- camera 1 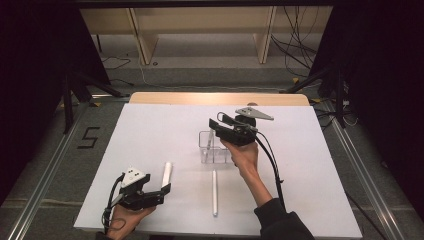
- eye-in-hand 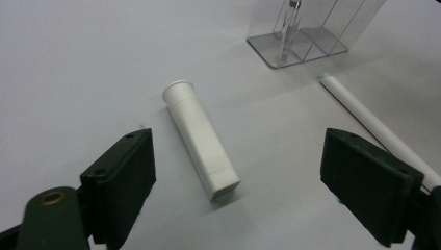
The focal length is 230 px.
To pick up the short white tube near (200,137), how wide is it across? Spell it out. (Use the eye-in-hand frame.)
two centimetres
